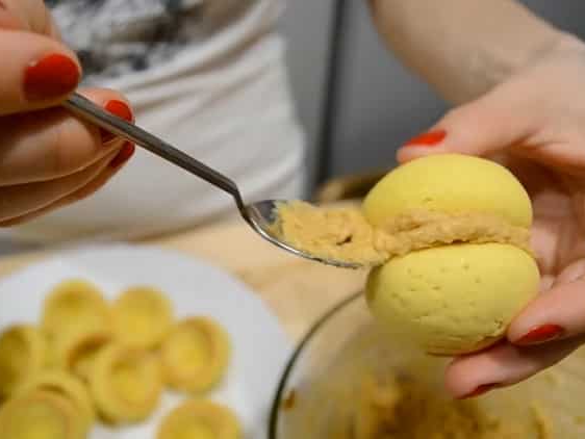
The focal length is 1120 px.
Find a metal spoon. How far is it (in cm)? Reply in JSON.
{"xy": [200, 170], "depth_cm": 32.2}
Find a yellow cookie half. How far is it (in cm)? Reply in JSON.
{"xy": [453, 295], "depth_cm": 33.7}
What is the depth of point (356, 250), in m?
0.346
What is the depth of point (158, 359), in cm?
48.0
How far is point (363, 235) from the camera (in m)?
0.352
